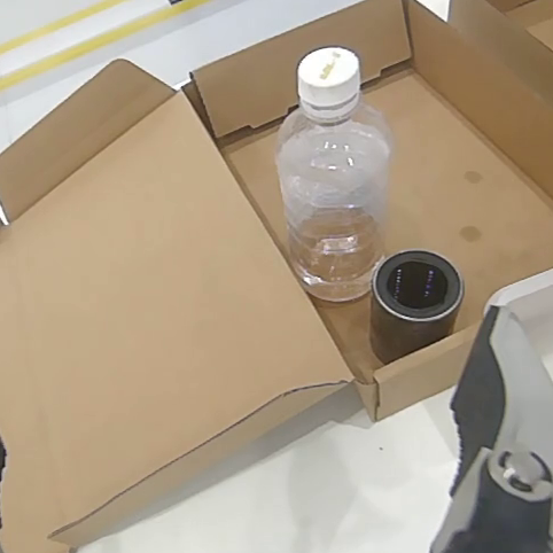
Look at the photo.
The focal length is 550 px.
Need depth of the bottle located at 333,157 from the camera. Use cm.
29.6

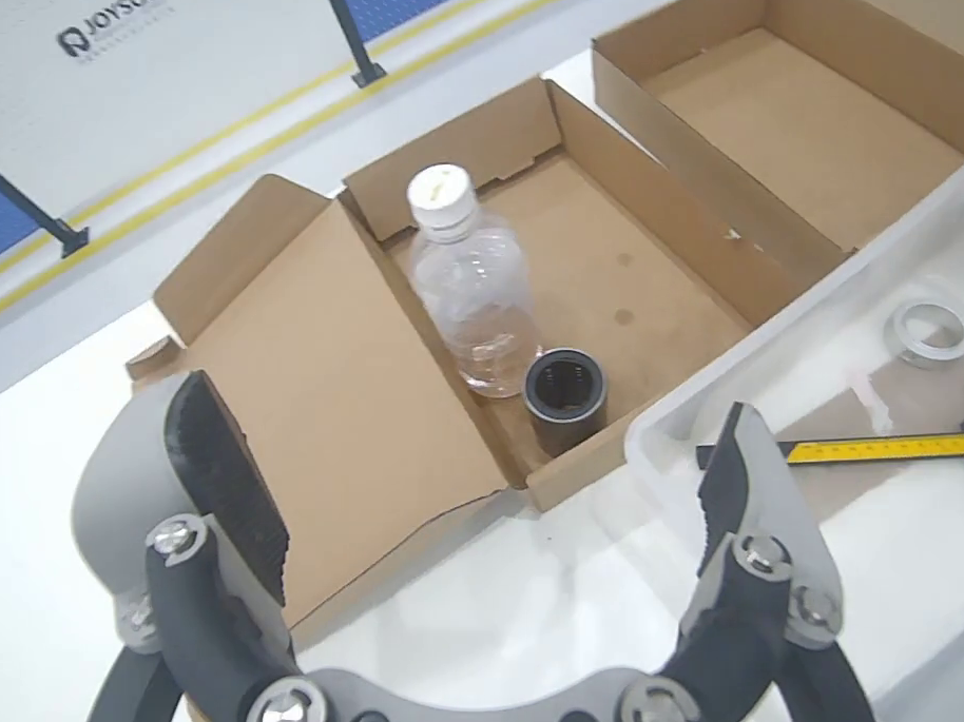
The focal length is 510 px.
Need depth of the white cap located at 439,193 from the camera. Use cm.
23.7

